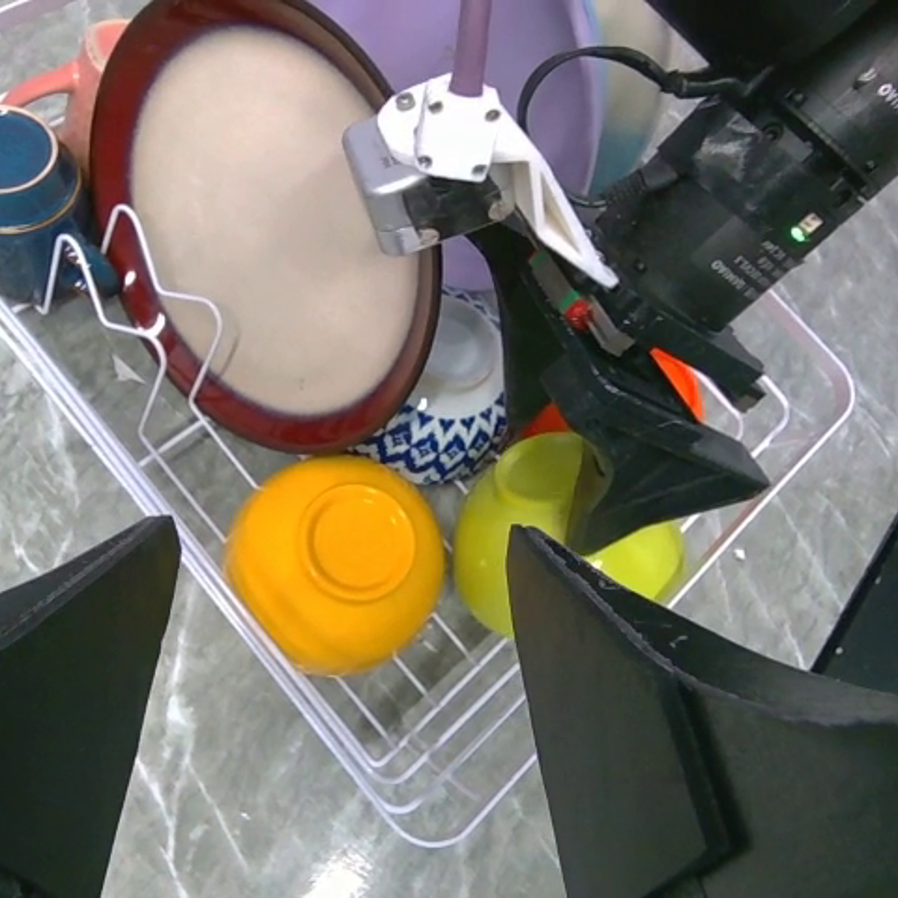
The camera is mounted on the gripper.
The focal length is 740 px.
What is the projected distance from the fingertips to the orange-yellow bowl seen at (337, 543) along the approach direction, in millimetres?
About 94 millimetres.
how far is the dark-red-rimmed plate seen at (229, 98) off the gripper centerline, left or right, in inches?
Left: 2.2 inches.
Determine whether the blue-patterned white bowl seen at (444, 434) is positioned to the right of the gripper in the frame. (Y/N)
Y.
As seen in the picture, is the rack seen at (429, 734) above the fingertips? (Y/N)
N.
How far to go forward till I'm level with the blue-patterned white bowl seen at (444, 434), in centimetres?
About 16.2 centimetres.
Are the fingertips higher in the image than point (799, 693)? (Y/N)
Y.
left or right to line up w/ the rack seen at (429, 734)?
Right.
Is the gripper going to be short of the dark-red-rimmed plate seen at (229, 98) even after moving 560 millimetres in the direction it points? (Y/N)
N.
